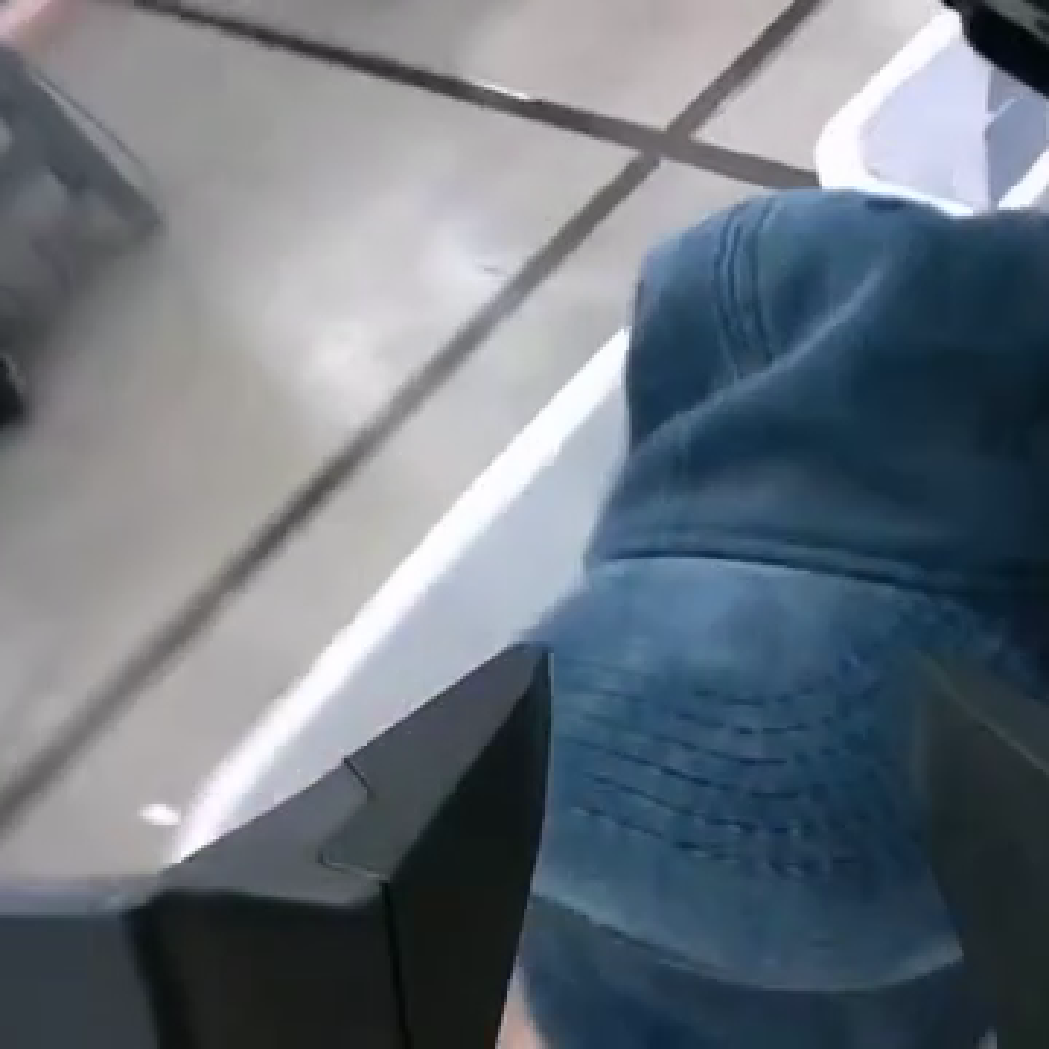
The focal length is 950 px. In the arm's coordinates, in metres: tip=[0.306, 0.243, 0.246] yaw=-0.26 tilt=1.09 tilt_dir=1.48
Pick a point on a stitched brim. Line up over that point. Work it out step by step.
Stitched brim: pixel (732, 788)
Where the gripper would land: (824, 868)
Gap right in the image ≈ -0.012 m
Gap up in the image ≈ 0.011 m
Image right, in the arm's axes = (cos(yaw), sin(yaw)) = (cos(-0.26), sin(-0.26)) = (0.966, -0.257)
Image up, in the arm's axes = (-sin(yaw), cos(yaw)) = (0.257, 0.966)
Move = gap right × image right + gap up × image up = -0.012 × (0.966, -0.257) + 0.011 × (0.257, 0.966) = (-0.009, 0.014) m
New position = tip + move = (0.306, 0.243) + (-0.009, 0.014) = (0.297, 0.257) m
Distance to move = √((-0.009)² + 0.014²) = 0.017 m
Lined up to begin with (within 0.02 m)? 0.017 < 0.02, so yes
